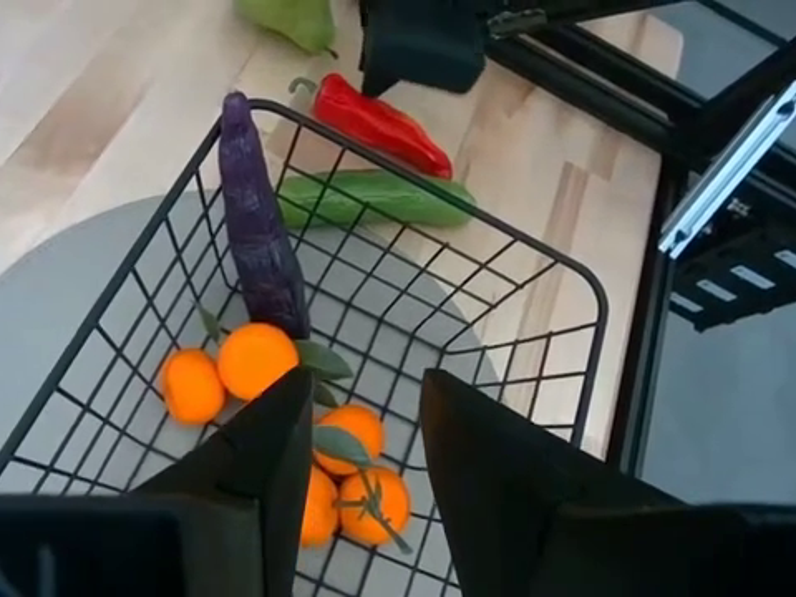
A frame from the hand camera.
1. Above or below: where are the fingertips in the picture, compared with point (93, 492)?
Above.
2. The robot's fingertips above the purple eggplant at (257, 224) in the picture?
No.
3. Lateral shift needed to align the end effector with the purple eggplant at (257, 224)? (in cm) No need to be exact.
Left by 5 cm.
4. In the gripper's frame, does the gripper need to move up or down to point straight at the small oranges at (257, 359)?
Down.
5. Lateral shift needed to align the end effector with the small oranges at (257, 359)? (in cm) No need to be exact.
Left by 5 cm.
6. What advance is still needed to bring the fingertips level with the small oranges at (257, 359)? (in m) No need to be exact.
About 0.18 m.
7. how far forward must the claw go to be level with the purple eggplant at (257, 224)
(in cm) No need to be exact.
About 20 cm.
